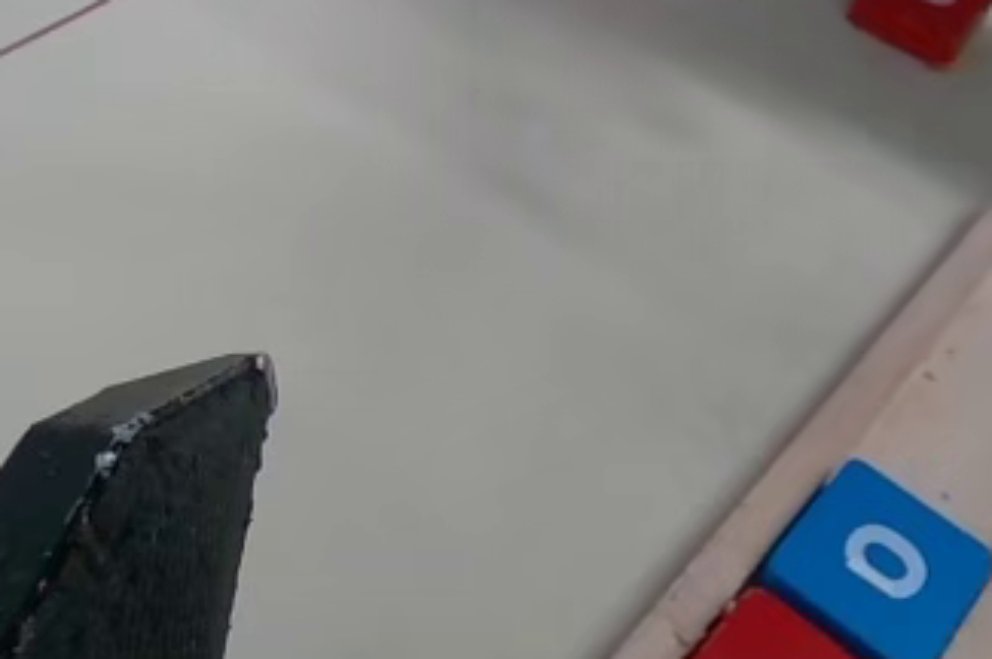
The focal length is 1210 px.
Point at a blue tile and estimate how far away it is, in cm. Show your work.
Pixel: (868, 565)
Edges: (802, 511), (957, 626)
Span in pixels = sqrt((957 - 802)**2 + (626 - 511)**2) = 193 px
True span ~ 3.1 cm
Distance = focal length * true span / span in pixels = 1210 * 3.1 / 193 = 19.4 cm
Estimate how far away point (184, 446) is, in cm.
8.3
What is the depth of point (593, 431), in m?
0.22
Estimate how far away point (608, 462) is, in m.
0.21
